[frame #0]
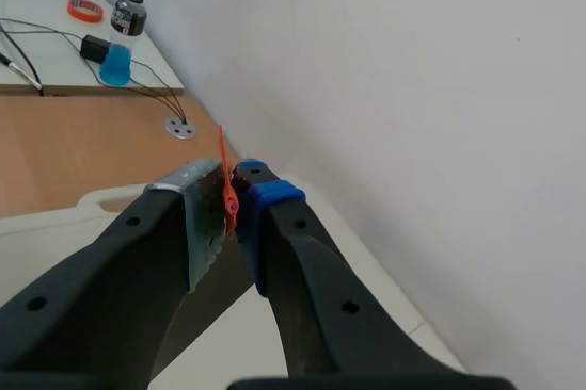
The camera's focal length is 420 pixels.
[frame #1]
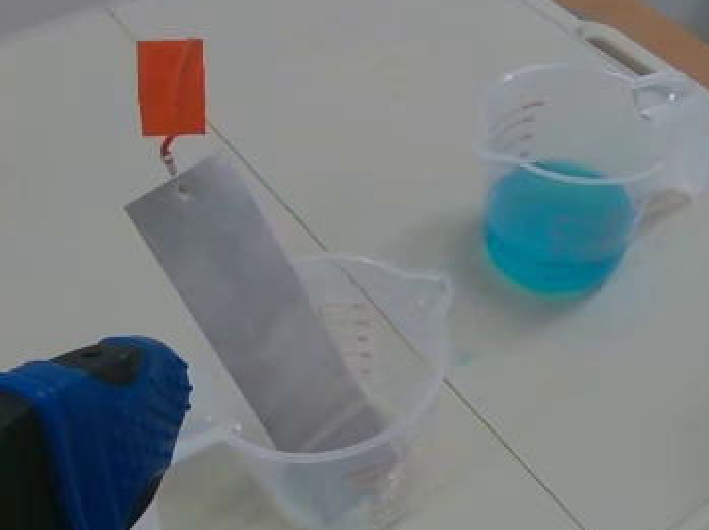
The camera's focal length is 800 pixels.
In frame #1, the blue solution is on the right.
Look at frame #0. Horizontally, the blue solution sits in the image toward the left.
